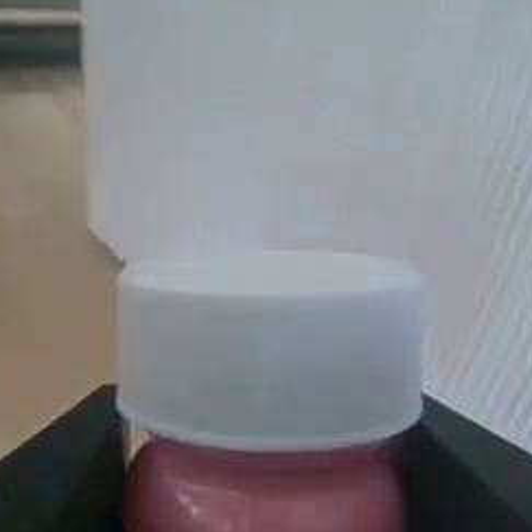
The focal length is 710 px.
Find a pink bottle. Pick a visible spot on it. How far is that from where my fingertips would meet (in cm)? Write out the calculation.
Where the fingertips would meet: pixel (259, 420), depth ≈ 10.9 cm
Pink bottle: pixel (268, 336), depth ≈ 7.4 cm
Forward = object depth - fingertip depth = 7.4 - 10.9 = -3.5 cm
Right of the fingertips ≈ -0.3 cm
Down from the fingertips ≈ -1.5 cm
Distance = √(forward² + right² + down²) = √((-3.5)² + (-0.3)² + (-1.5)²) = 3.8 cm
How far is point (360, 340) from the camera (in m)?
0.076
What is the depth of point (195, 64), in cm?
25.2
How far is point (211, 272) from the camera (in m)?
0.086
